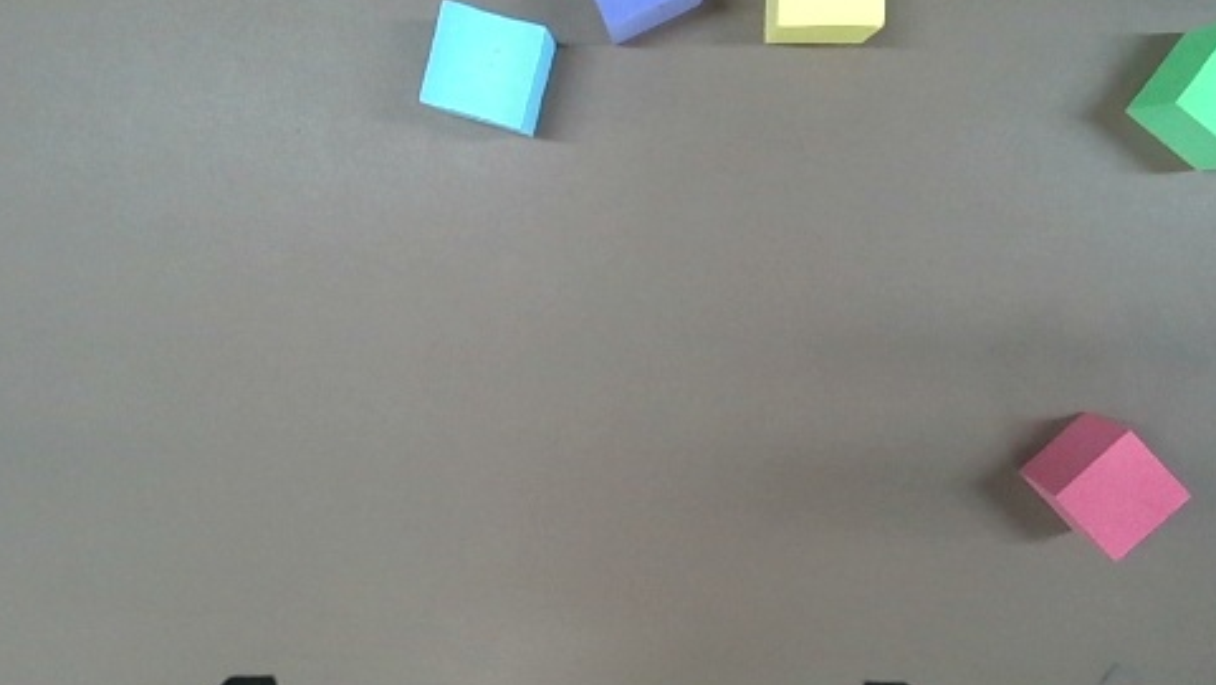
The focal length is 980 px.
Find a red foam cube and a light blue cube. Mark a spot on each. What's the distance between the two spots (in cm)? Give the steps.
Red foam cube: pixel (1095, 471), depth ≈ 59.1 cm
Light blue cube: pixel (489, 64), depth ≈ 55.7 cm
Difference in the image plane ≈ 43.2 cm
Depth difference = 59.1 - 55.7 = 3.4 cm
Straight-line distance = √(difference in the image plane² + depth difference²) = √(43.2² + 3.4²) = 43.3 cm
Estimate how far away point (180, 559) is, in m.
0.669
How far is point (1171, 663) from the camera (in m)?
0.674
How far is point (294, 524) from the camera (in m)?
0.663
